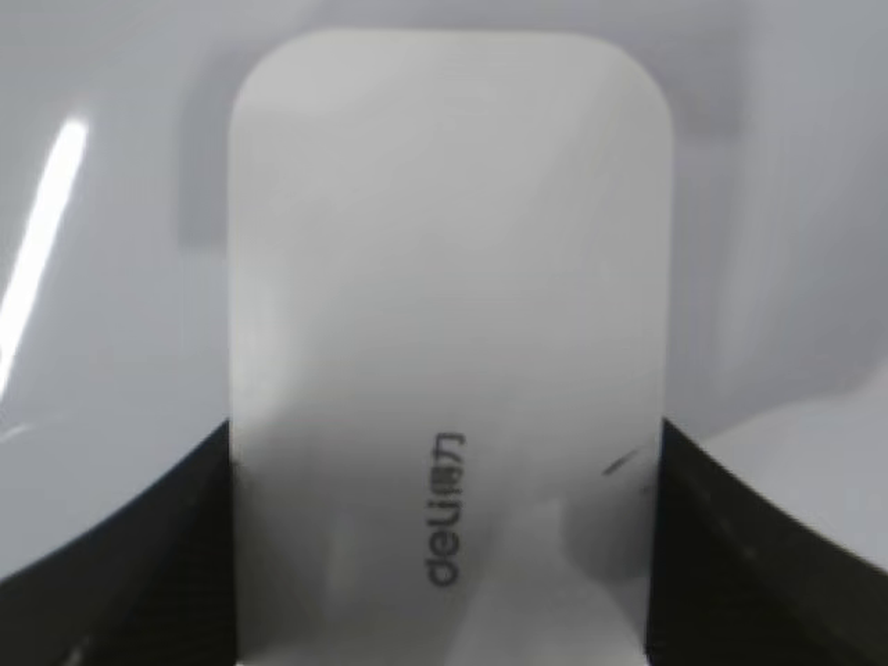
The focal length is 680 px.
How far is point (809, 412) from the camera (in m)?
0.132
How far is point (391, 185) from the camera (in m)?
0.095
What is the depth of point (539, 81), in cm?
9.5
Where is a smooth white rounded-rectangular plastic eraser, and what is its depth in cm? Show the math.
Pixel: (450, 333)
Endpoints: (231, 348), (665, 348)
Size in pixels = 665 - 231 = 434 px
Physical size ~ 6.3 cm
Distance = focal length * physical size / size in pixels = 680 * 6.3 / 434 = 9.9 cm
